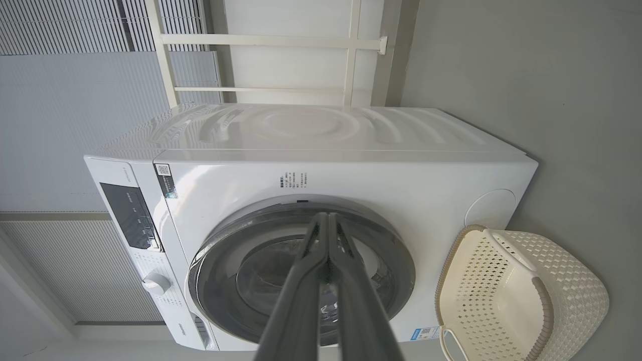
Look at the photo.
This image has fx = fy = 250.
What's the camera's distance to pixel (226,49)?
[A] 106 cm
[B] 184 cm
[A]

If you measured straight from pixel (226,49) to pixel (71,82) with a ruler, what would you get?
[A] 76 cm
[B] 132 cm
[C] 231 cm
[A]

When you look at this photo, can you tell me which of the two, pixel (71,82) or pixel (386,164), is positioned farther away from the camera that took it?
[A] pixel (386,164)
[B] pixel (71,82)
[B]

